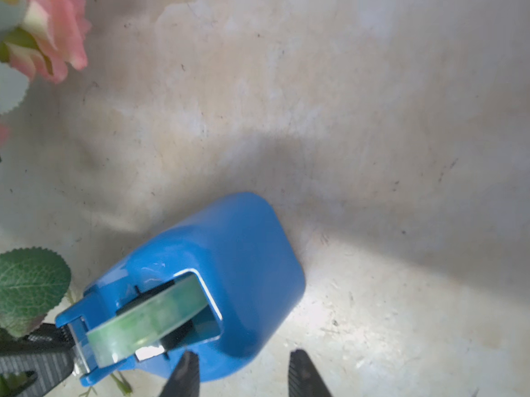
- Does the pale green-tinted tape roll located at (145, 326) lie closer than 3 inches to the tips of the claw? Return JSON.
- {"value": true}
